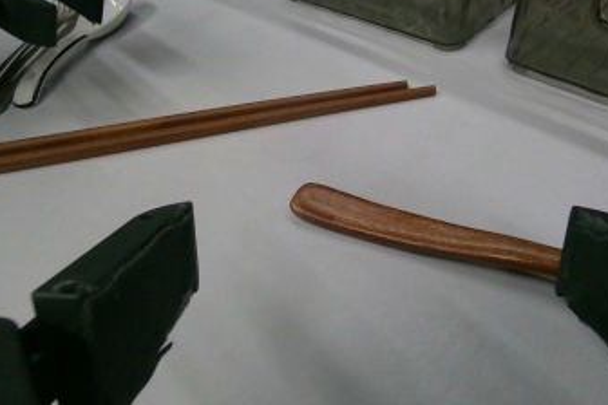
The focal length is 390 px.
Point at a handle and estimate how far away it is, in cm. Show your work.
Location: (371, 221)
Edge pixels: (420, 252), (429, 219)
Size in the image = sqrt((429 - 420)**2 + (252 - 219)**2) = 34 px
Physical size ~ 1.3 cm
Depth = focal length * physical size / size in the image = 390 * 1.3 / 34 = 14.9 cm
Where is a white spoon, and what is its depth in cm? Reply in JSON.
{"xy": [58, 56], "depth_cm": 26.0}
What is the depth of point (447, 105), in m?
0.19
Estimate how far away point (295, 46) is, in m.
0.24
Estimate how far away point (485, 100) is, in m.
0.18
